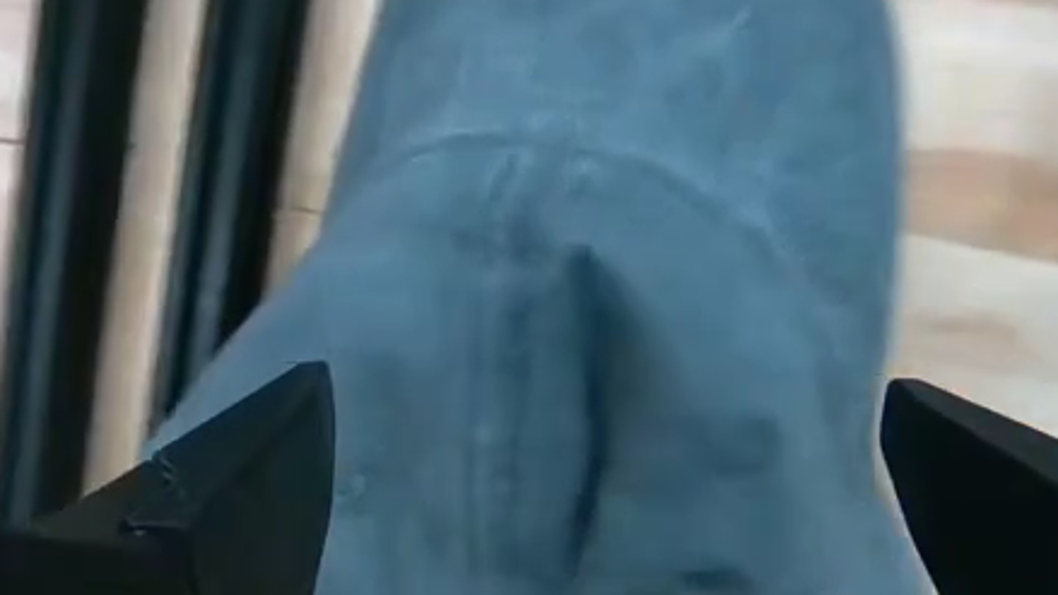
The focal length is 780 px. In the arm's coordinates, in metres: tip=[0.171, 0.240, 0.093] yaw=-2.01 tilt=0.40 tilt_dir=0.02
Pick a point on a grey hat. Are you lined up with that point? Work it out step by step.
Grey hat: pixel (582, 297)
Spot straight below the gripper: (679, 393)
Gap right in the image ~ -0.017 m
Gap up in the image ~ 0.017 m
Image right, in the arm's axes = (cos(yaw), sin(yaw)) = (cos(-2.01), sin(-2.01)) = (-0.425, -0.905)
Image up, in the arm's axes = (-sin(yaw), cos(yaw)) = (0.905, -0.425)
Move = gap right * image right + gap up * image up = -0.017 * (-0.425, -0.905) + 0.017 * (0.905, -0.425) = (0.023, 0.008) m
Goal = tip + move = (0.171, 0.240) + (0.023, 0.008) = (0.194, 0.248) m
Length of the move = sqrt(0.023**2 + 0.008**2) = 0.024 m
Lined up (within 0.02 m)? 0.024 >= 0.02, so no
